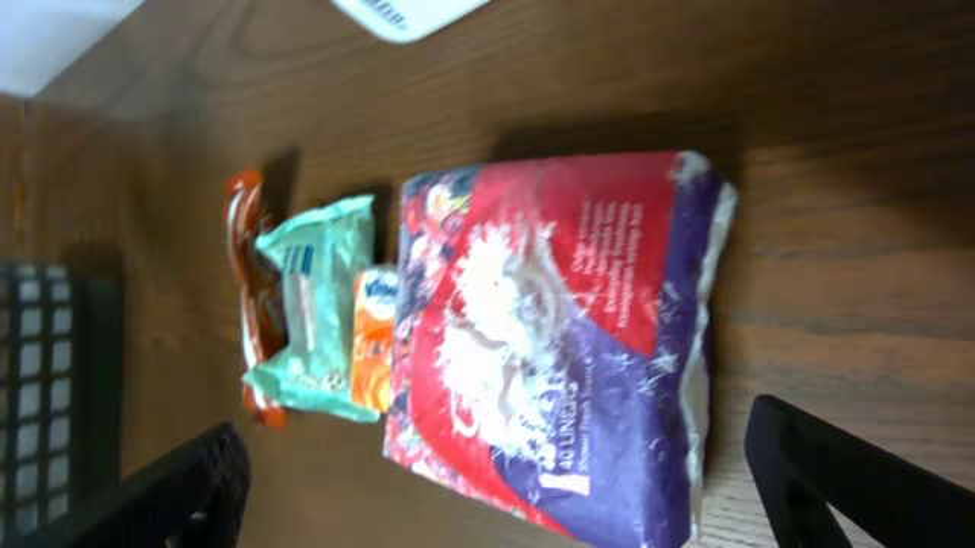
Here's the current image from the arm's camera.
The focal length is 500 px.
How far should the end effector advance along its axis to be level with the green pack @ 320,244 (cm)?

18.1

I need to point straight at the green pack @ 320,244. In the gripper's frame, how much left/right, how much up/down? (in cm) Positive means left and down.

9.1, 2.8

